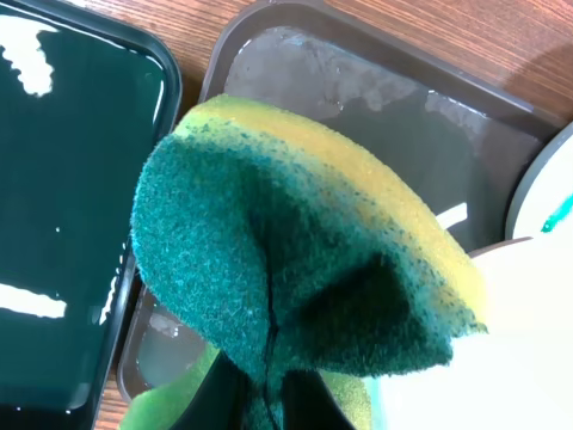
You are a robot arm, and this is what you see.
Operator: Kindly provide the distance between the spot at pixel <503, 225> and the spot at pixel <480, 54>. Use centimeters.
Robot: 13.1 centimeters or so.
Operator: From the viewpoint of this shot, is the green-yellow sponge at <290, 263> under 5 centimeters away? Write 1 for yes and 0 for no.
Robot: 0
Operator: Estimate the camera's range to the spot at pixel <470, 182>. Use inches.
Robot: About 11.5 inches from the camera.
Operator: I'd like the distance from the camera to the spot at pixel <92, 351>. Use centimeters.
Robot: It's about 26.1 centimeters away.
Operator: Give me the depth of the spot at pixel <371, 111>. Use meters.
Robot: 0.256 meters from the camera.
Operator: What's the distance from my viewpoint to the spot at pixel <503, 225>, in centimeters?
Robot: I'd estimate 31.2 centimeters.
